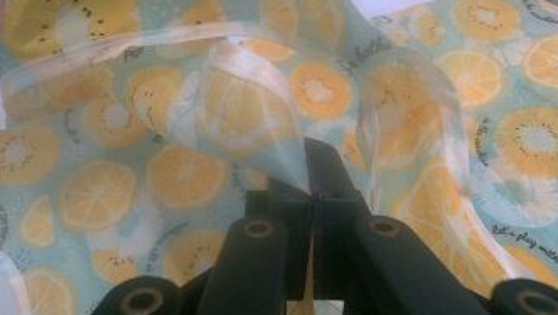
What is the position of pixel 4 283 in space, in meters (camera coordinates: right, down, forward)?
(-0.153, 0.071, 0.199)

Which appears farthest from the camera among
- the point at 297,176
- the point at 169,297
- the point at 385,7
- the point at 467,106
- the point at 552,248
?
the point at 385,7

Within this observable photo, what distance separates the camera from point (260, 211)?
88 mm

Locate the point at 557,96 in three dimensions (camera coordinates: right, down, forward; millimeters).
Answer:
(178, -39, 239)

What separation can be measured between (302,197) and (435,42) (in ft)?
0.779

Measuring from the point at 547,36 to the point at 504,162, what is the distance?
0.341 ft

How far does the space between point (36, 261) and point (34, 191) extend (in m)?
0.042

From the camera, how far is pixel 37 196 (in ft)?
0.688

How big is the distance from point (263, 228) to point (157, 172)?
15.9cm

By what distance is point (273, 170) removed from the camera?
0.313ft

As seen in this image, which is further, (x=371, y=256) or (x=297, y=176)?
(x=297, y=176)

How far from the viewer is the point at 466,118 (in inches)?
9.69

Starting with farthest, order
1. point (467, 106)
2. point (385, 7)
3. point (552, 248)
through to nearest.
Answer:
point (385, 7) → point (467, 106) → point (552, 248)

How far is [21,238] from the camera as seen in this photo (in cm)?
20.1

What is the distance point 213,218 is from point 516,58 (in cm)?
23.2

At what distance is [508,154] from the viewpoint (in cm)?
23.1

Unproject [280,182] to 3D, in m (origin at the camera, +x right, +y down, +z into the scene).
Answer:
(0.000, 0.006, 0.093)

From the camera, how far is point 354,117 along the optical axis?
24.7 cm

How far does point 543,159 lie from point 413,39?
118 mm

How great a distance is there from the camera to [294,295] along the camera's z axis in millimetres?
79

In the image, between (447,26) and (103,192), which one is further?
(447,26)

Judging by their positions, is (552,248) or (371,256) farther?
(552,248)

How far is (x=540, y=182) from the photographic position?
22.1 centimetres
